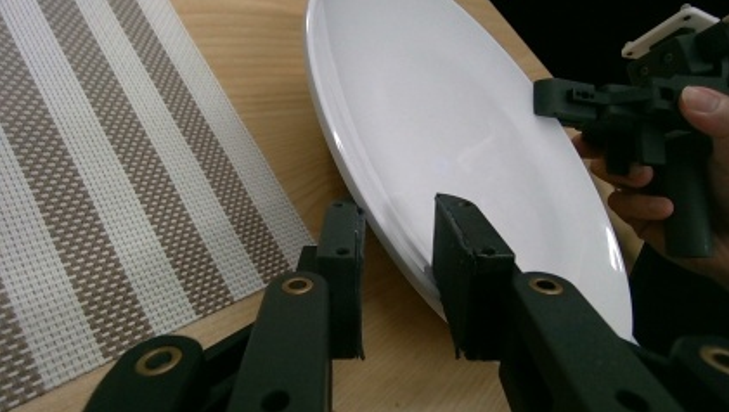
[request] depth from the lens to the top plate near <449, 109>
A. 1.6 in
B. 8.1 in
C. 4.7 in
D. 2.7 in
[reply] B
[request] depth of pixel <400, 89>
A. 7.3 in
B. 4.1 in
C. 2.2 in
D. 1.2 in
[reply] A
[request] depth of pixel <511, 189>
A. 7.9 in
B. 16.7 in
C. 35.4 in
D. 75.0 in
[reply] A
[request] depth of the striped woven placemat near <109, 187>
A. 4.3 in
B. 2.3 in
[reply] A
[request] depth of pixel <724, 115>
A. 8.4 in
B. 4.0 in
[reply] A
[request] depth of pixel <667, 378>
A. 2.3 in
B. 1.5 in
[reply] A
